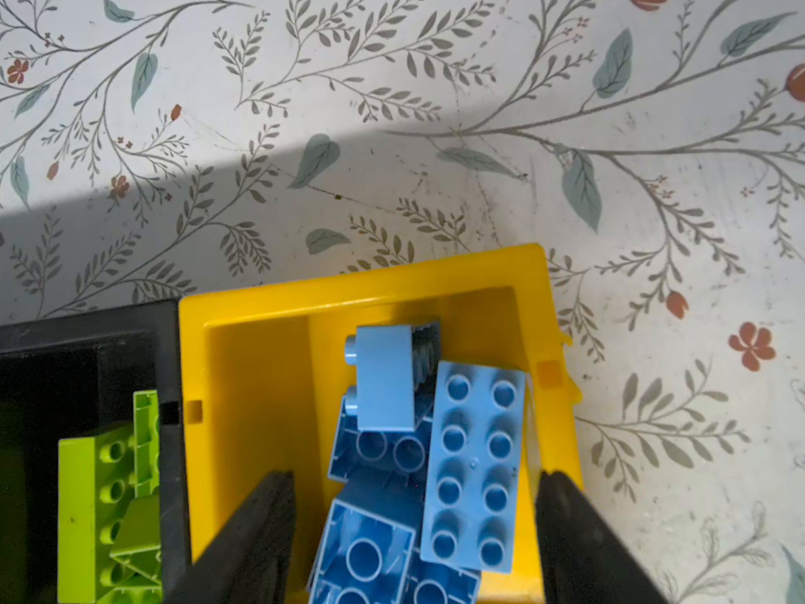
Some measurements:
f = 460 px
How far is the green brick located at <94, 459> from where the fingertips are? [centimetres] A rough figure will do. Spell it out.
nineteen centimetres

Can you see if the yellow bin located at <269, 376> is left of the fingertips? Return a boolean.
true

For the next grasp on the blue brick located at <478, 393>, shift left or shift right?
right

